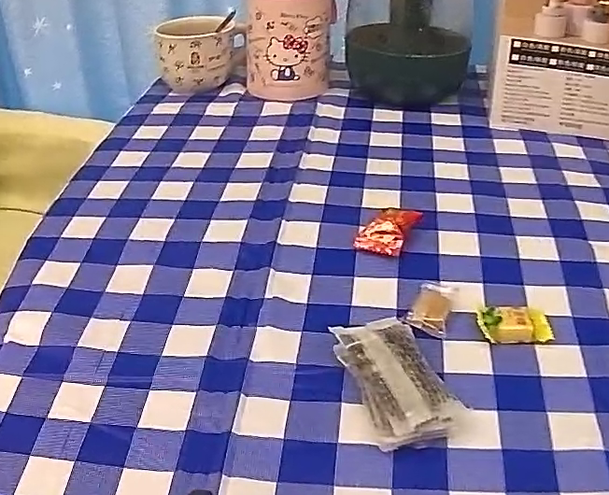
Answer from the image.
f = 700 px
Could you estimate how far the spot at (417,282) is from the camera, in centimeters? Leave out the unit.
44.5
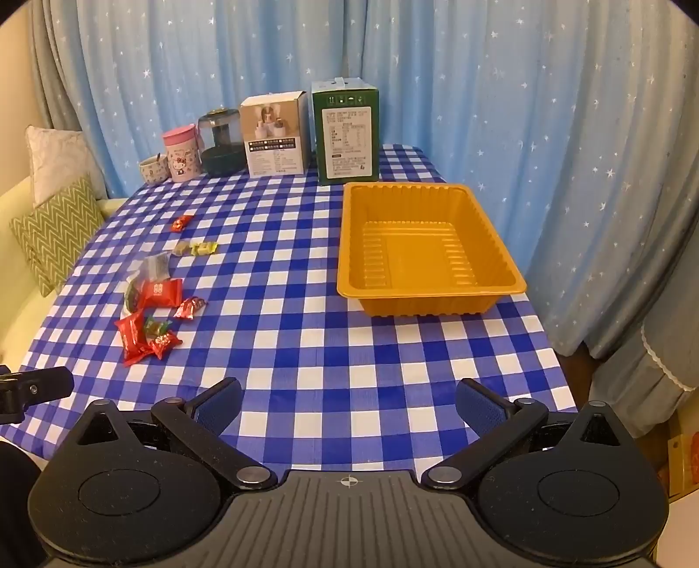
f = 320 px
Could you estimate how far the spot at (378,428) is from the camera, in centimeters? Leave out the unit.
29.4
